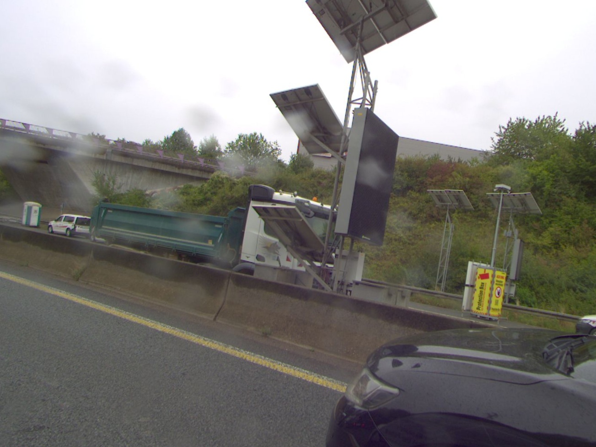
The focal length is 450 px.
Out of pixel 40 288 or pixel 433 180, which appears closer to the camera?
pixel 40 288

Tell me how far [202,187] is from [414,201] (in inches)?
928

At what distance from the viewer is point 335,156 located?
26.8ft

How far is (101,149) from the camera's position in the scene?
51.5 metres

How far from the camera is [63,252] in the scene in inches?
416

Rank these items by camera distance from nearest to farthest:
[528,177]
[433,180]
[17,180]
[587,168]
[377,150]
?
[377,150], [587,168], [528,177], [433,180], [17,180]

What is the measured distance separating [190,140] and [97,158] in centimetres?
2072

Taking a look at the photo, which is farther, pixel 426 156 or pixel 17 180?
pixel 17 180

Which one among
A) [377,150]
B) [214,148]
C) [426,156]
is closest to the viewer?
[377,150]

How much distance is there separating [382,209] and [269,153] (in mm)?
60345

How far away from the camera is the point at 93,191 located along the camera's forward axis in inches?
2068

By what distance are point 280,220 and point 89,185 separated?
49.6 m

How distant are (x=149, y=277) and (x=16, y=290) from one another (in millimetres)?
2064

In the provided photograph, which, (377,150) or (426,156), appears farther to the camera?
(426,156)

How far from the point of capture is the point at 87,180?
5257 cm

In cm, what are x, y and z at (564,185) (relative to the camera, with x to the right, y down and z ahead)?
(1921, -270, 3104)

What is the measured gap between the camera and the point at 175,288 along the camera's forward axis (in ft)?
27.1

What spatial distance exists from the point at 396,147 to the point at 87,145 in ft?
165

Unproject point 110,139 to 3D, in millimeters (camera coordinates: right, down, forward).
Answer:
(-20324, -8757, 51719)

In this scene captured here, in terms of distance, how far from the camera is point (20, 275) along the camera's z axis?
9621 millimetres

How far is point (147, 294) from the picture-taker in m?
8.50

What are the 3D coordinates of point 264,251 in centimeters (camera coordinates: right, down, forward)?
(-83, 69, 1160)

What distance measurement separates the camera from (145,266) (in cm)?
888
